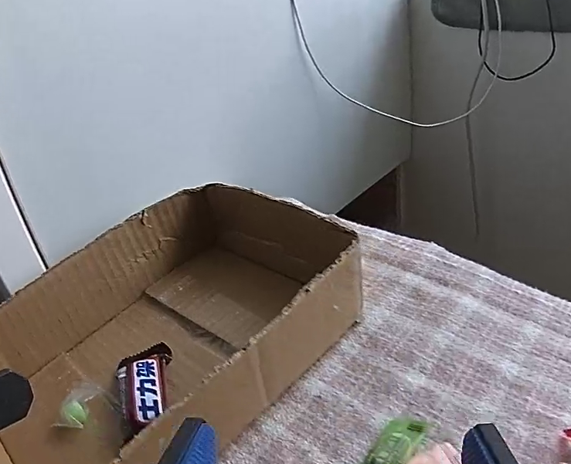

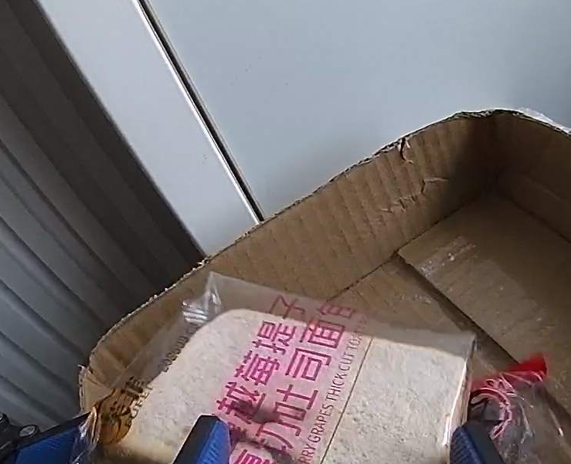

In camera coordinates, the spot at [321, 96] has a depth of 0.28 m.
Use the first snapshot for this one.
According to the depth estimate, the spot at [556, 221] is 0.66 m from the camera.
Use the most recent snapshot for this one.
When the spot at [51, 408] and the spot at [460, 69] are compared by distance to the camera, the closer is the spot at [460, 69].
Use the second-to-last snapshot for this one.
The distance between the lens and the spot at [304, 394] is 0.27 m.
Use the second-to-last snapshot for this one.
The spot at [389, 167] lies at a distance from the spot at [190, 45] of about 0.44 m.
